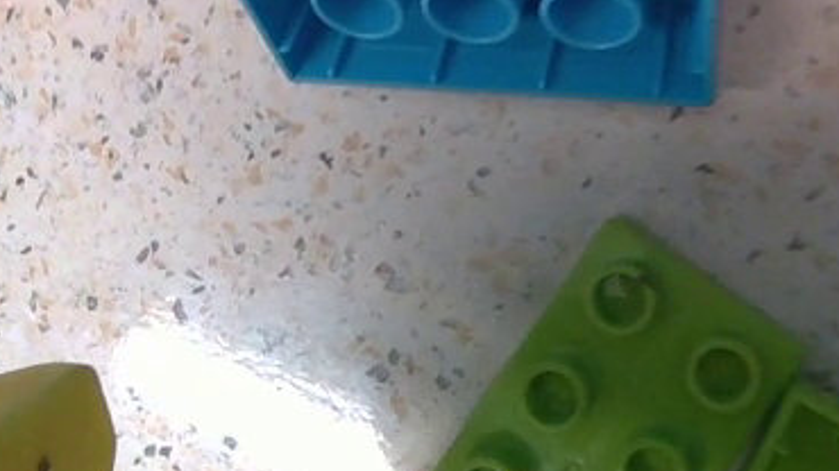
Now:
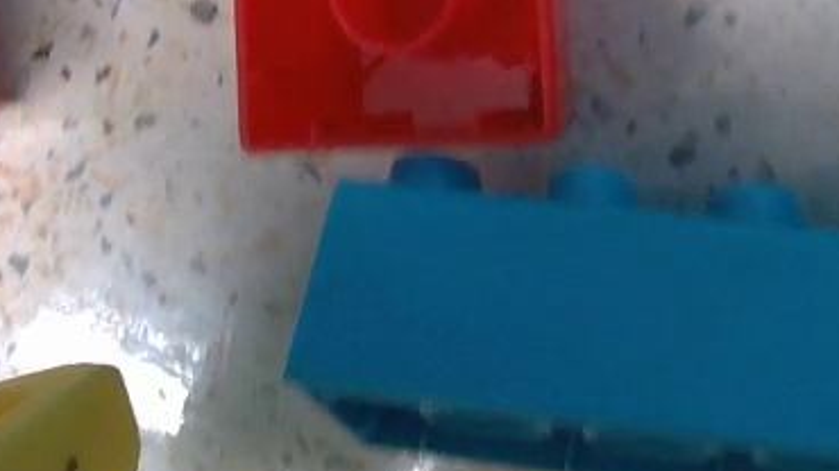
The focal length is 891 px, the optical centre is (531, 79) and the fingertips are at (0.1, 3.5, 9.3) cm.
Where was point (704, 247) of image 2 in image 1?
out of view
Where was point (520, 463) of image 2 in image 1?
[398, 80]
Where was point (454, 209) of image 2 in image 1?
out of view
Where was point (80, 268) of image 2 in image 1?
out of view
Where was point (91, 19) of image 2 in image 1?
out of view
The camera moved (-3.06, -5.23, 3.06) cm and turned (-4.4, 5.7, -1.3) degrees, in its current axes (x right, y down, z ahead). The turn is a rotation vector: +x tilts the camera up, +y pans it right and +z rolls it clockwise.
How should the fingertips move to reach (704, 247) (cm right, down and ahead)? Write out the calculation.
Match in image 1: out of view, so can't triangulate
Depth ≈ 7.7 cm
Right of the camera = (x - centre x) * depth / focal length = (704 - 531) * 7.7 / 891 = 1.5 cm
Down from the camera = (y - centre y) * depth / focal length = (247 - 79) * 7.7 / 891 = 1.5 cm
From the fingertips = (right, down, depth) - fingertips = (1.5, 1.5, 7.7) - (0.1, 3.5, 9.3) = (1.4, -2.0, -1.6) cm
Between the fingers? no
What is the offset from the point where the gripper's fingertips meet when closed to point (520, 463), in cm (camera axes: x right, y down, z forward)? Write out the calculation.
Match in image 1: (398, 80)
Lens distortion: small
With the camera's turn undone = (398, 80) rotated by (4.4, -5.7, 1.3) degrees = (306, 7)
Shift in y = 7 - 463 = -456 px
Pixels from centre = 7 - 79 = -72 px
Depth = (focal length * move down - pixels from centre * move ahead) / shift = (891 * (-5.23) - (-72) * 3.06) / (-456) = (-4659.93 - (-220.32)) / (-456) = -4439.61 / (-456) = 9.7 cm
Right of the camera = (x - centre x) * depth / focal length = (520 - 531) * 9.7 / 891 = -0.1 cm
Down from the camera = (y - centre y) * depth / focal length = (463 - 79) * 9.7 / 891 = 4.2 cm
From the fingertips = (right, down, depth) - fingertips = (-0.1, 4.2, 9.7) - (0.1, 3.5, 9.3) = (-0.2, 0.7, 0.4) cm
Between the fingers? yes
